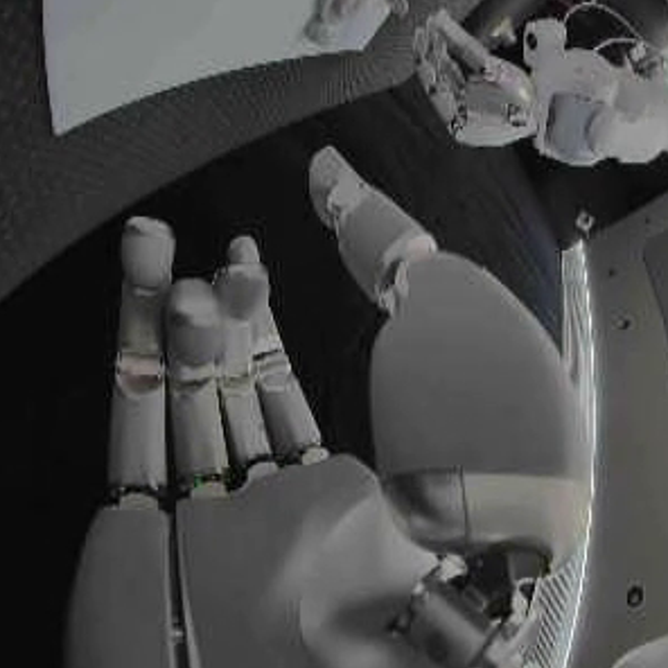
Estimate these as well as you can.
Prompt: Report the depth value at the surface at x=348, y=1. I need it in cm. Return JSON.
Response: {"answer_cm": 20.8}

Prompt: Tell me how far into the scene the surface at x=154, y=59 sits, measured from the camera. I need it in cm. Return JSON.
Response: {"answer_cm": 14.0}

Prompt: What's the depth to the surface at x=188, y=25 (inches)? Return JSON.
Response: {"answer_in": 5.4}

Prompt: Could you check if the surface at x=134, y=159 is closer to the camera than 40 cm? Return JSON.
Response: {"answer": true}

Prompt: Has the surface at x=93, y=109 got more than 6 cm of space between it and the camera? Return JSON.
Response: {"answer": true}

